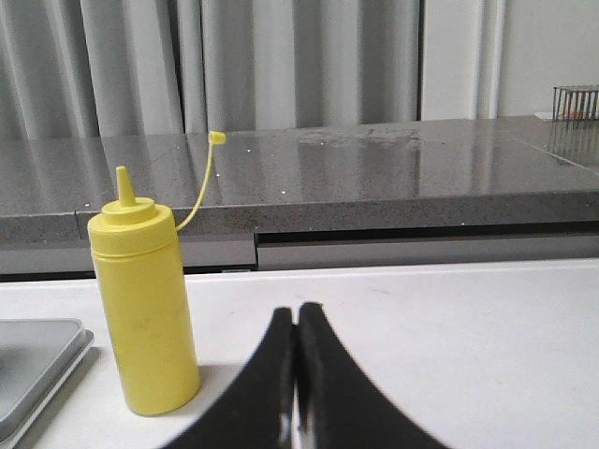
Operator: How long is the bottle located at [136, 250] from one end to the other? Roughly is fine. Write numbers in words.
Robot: Eight inches.
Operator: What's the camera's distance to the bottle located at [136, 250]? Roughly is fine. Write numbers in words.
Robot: Thirteen inches.
